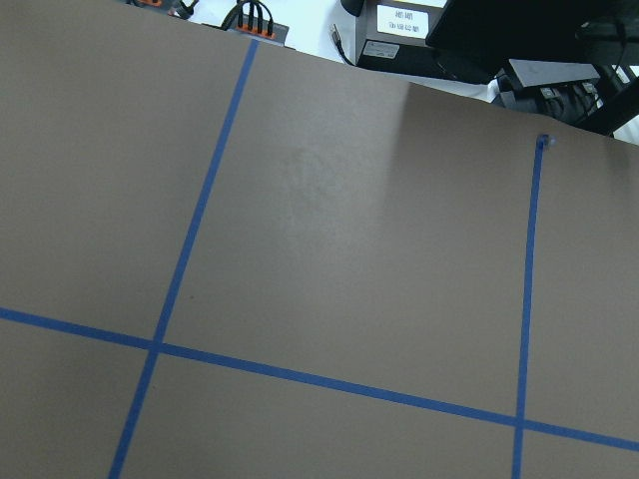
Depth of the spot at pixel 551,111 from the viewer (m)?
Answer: 0.705 m.
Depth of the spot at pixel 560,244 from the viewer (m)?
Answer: 0.582 m.
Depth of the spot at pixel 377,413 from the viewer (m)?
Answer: 0.487 m.
